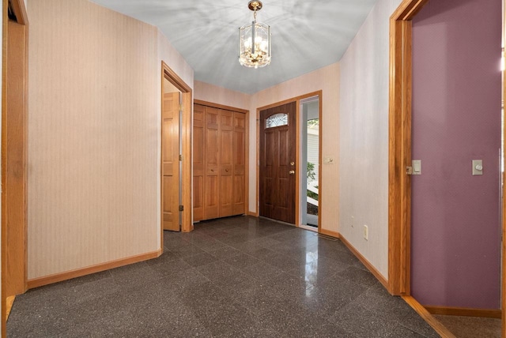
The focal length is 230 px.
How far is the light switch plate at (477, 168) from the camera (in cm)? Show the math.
Edges: (477, 159), (477, 175)
Physical size ≈ 11.9 cm
Apparent size = 175 − 159 = 16 px
Depth = focal length × physical size ÷ apparent size = 230 × 11.9 ÷ 16 = 171.1 cm
